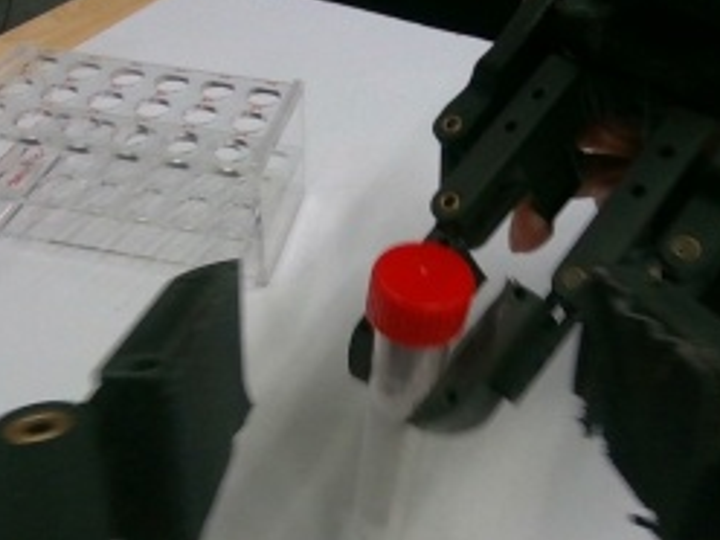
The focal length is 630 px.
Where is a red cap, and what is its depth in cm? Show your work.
Position in the image: (425, 285)
Edge pixels: (413, 343), (430, 243)
Size in pixels = sqrt((430 - 413)**2 + (343 - 243)**2) = 101 px
Physical size ~ 2.1 cm
Distance = focal length * physical size / size in pixels = 630 * 2.1 / 101 = 13.1 cm
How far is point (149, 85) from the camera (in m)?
0.32
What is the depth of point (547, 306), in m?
0.14
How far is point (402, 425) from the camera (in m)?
0.15
